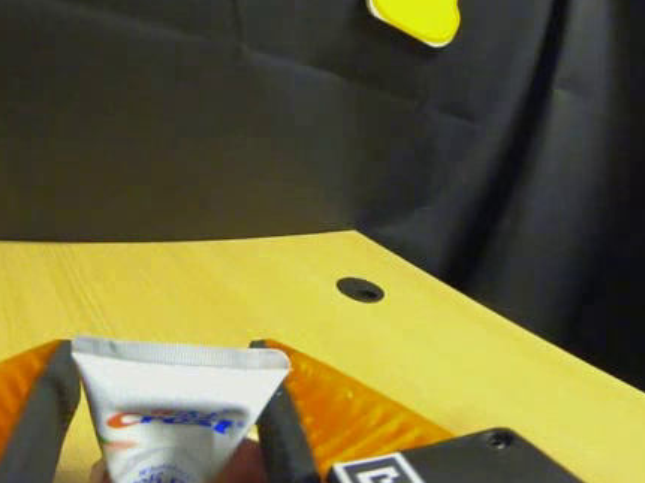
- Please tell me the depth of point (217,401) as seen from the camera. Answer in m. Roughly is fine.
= 0.11
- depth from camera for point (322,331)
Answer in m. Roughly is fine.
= 0.42
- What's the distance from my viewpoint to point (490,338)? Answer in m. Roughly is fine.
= 0.50
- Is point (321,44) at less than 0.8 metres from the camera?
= yes
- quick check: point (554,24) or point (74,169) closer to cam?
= point (74,169)
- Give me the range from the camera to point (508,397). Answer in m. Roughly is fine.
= 0.40
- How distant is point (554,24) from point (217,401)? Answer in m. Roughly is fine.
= 0.85
